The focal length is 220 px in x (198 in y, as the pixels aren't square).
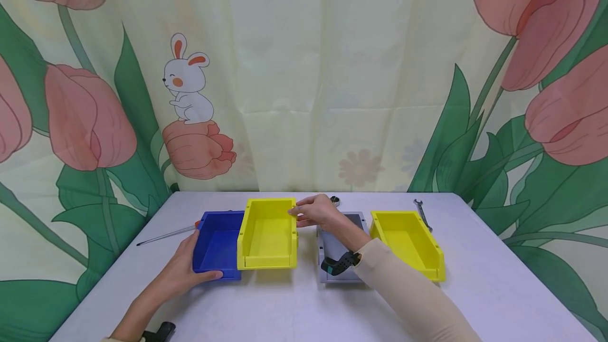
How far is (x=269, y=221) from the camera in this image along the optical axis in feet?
1.96

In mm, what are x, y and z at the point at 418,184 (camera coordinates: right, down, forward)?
(408, 52, 771)

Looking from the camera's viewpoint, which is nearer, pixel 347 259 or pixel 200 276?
pixel 347 259

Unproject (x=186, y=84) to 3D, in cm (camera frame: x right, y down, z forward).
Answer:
(-30.9, -25.9, 59.6)

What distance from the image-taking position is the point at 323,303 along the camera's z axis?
45.9 cm

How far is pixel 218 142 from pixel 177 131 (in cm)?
12.1

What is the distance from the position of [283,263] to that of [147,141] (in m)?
0.59

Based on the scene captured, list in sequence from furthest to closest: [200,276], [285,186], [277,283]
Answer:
1. [285,186]
2. [277,283]
3. [200,276]

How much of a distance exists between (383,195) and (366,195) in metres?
0.06

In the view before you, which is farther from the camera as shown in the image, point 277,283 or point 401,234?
point 401,234

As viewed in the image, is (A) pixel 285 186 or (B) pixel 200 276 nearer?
(B) pixel 200 276

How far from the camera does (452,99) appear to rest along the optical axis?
601mm

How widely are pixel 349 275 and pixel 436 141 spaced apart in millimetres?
507

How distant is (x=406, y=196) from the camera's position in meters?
0.77

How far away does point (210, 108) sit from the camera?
641 millimetres

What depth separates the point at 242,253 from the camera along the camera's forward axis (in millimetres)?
462

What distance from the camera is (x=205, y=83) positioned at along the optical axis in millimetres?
602

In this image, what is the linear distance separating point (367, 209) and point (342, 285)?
0.932ft

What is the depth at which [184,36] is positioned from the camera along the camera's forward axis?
1.751 ft

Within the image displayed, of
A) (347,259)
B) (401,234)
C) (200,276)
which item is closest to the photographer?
(347,259)

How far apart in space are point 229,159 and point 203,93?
0.24 m

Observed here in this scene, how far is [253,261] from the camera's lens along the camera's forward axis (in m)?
0.46

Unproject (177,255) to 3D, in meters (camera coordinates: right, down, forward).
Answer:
(-0.256, 0.193, 0.460)
